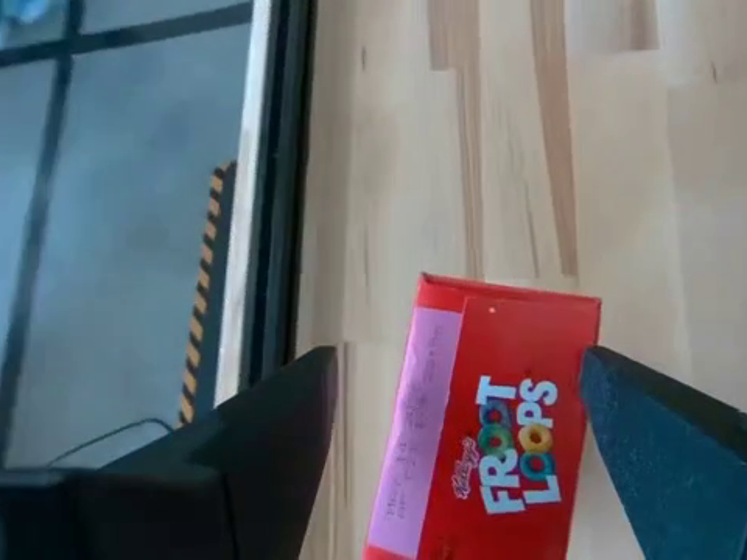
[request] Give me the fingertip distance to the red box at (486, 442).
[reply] About 1.6 centimetres.
